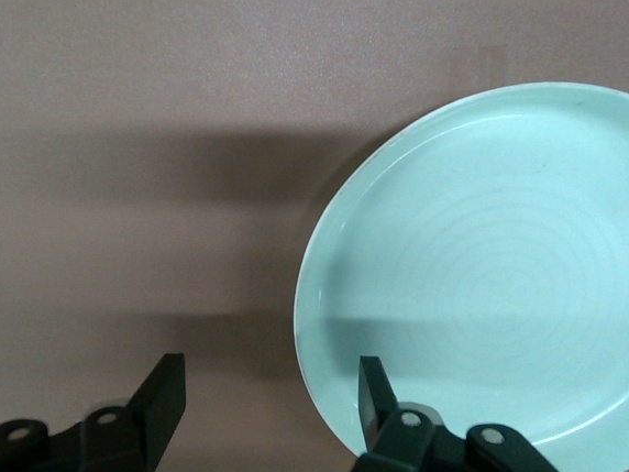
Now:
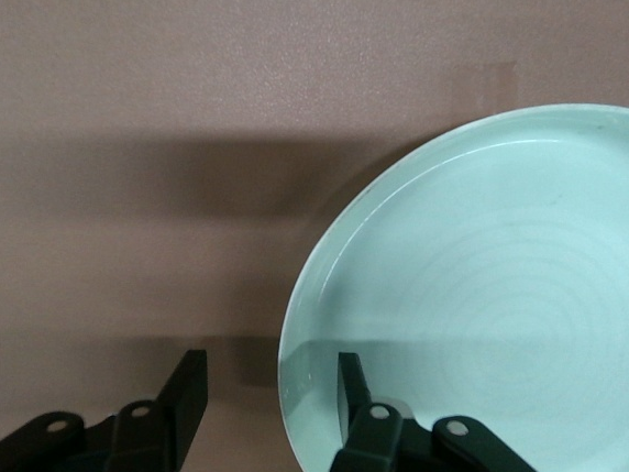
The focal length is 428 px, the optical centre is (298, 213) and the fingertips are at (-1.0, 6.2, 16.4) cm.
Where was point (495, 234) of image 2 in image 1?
[485, 199]
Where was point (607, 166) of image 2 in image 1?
[586, 139]
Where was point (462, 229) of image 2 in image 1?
[456, 194]
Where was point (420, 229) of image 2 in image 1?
[415, 197]
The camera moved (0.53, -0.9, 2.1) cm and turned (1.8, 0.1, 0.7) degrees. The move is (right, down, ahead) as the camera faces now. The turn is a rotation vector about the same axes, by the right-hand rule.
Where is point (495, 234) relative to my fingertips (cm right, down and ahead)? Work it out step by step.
Match in image 1: (485, 199)
Lens distortion: small
Without the rotation = (485, 199) rotated by (-1.8, -0.1, -0.7) degrees = (484, 210)
Disparity in y = 210 - 234 = -24 px
Pixels from centre = 210 - 213 = -3 px
Depth = (focal length * move down - pixels from centre * move ahead) / disparity = (428 * (-0.9) - (-3) * 2.1) / (-24) = (-385.2 - (-6.3)) / (-24) = -378.9 / (-24) = 15.8 cm
Right of the camera = (x - centre x) * depth / focal length = (495 - 298) * 15.8 / 428 = 7.3 cm
Down from the camera = (y - centre y) * depth / focal length = (234 - 213) * 15.8 / 428 = 0.8 cm
From the fingertips = (right, down, depth) - fingertips = (7.3, 0.8, 15.8) - (-1.0, 6.2, 16.4) = (8.3, -5.4, -0.6) cm
If I closed now, would that point be between the fingertips? no
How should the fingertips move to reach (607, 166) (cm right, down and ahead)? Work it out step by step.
Match in image 1: (586, 139)
Lens distortion: small
Without the rotation = (586, 139) rotated by (-1.8, -0.1, -0.7) degrees = (583, 149)
Disparity in x = 583 - 607 = -24 px
Pixels from centre = 583 - 298 = 285 px
Depth = (focal length * move right - pixels from centre * move ahead) / disparity = (428 * 0.53 - 285 * 2.1) / (-24) = (226.84 - 598.5) / (-24) = -371.66 / (-24) = 15.5 cm
Right of the camera ≈ 11.4 cm
Down from the camera ≈ -1.7 cm
From the fingertips = (right, down, depth) - fingertips = (11.4, -1.7, 15.5) - (-1.0, 6.2, 16.4) = (12.4, -7.9, -0.9) cm
If I closed now, would that point be between the fingertips? no
